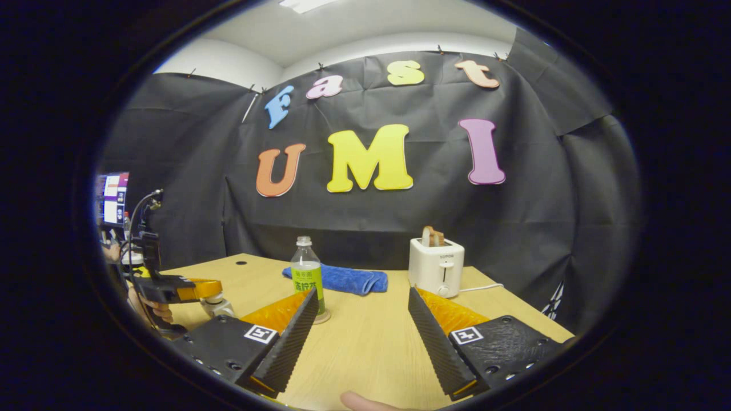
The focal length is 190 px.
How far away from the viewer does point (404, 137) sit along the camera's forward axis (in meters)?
0.675

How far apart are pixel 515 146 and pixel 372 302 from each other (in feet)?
2.580

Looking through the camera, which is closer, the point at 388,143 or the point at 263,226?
the point at 388,143

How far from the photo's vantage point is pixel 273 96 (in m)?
1.009

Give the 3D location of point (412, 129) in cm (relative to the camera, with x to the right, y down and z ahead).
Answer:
(18.1, -37.3, 66.8)

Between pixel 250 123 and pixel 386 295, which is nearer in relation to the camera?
pixel 386 295

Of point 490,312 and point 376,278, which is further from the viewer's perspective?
point 376,278

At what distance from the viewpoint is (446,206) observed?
610 mm

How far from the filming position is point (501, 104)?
1.641ft

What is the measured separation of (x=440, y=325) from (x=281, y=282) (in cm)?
58.7

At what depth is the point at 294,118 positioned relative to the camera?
35.07 inches

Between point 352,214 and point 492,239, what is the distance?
55.4 cm

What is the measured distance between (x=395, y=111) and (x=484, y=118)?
0.391 meters

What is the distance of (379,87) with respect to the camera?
74.2cm

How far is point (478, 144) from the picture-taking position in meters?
0.545

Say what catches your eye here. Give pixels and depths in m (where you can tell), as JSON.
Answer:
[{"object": "monitor", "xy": [115, 200]}, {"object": "bottle", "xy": [307, 274], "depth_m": 0.310}]

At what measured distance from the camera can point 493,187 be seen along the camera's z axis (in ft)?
1.771

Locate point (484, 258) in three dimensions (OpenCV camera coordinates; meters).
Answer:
(0.443, 0.208, 0.576)
